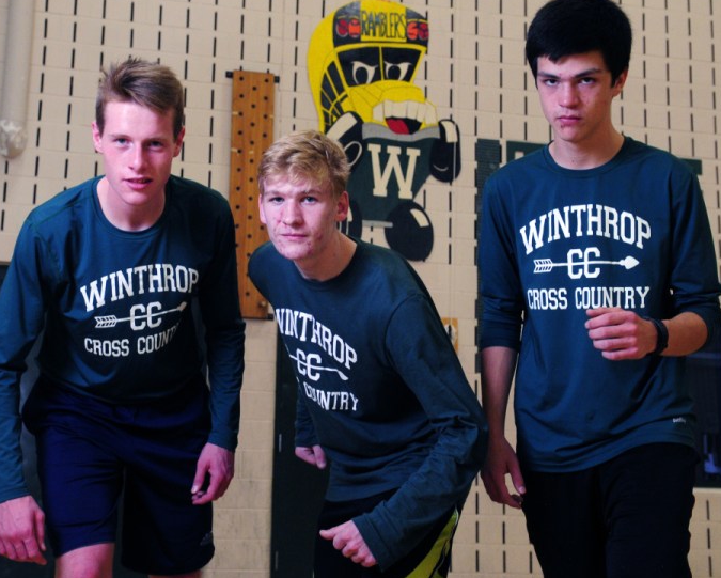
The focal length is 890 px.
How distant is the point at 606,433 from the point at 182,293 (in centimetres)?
110

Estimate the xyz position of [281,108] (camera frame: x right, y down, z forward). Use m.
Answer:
(-0.48, -1.09, 5.37)

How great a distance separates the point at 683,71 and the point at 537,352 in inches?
181

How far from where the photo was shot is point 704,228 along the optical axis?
2.01m

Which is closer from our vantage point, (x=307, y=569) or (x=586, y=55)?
(x=586, y=55)

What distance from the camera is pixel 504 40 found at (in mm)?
5735

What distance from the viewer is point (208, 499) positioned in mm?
2377

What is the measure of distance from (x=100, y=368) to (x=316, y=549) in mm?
715

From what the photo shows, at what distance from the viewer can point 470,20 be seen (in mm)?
5700

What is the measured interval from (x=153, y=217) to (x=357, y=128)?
330cm

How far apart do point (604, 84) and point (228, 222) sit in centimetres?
106

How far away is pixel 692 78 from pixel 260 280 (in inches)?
184

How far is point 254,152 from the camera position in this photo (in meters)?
5.23

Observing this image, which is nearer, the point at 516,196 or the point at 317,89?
the point at 516,196

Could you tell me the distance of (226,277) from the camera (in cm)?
248

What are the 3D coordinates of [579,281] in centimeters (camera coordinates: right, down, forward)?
(49, -2, 201)

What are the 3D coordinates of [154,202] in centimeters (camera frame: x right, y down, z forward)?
(-53, -22, 228)

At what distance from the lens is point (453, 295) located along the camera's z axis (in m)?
5.49

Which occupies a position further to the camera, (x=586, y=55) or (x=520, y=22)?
(x=520, y=22)

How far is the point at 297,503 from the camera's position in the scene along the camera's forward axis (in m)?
5.11

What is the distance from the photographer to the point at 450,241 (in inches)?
218
